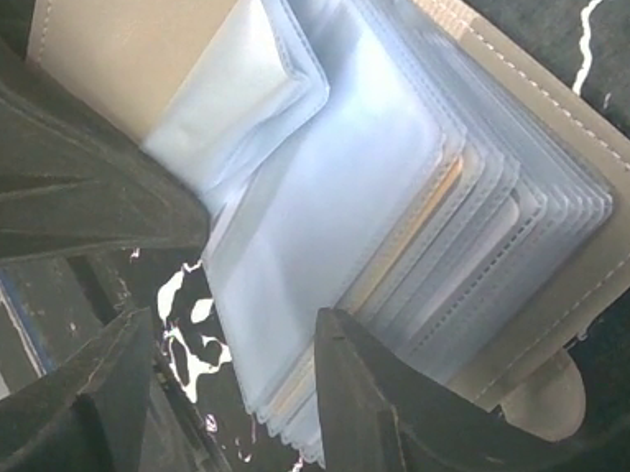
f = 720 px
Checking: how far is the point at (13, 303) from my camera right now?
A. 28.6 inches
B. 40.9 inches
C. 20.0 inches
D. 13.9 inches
D.
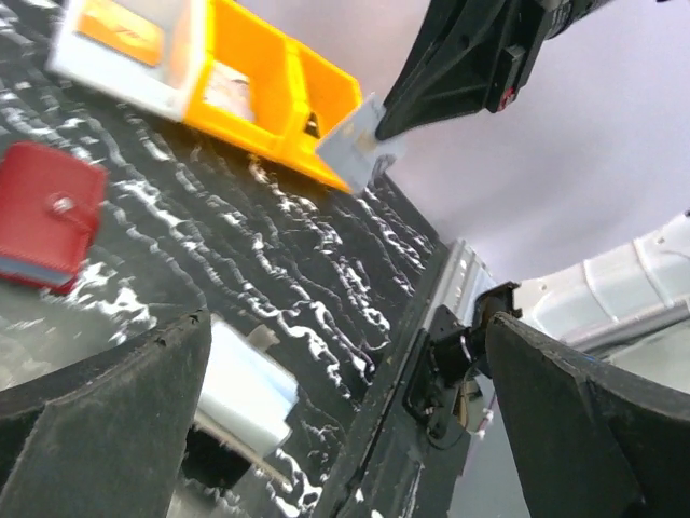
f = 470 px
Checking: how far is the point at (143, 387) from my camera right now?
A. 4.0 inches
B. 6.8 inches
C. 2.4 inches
A.
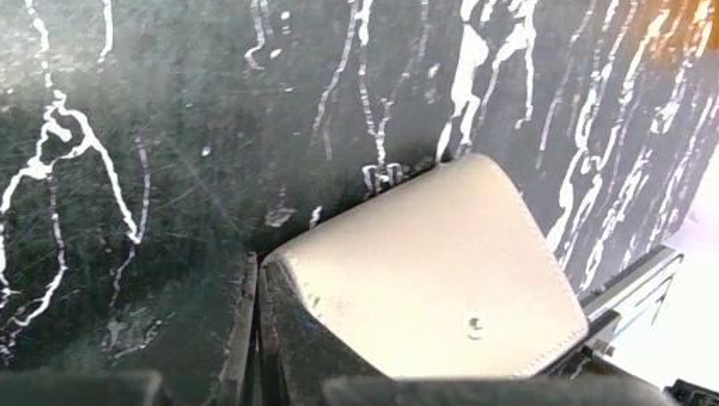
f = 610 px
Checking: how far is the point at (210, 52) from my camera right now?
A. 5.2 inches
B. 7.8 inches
A.
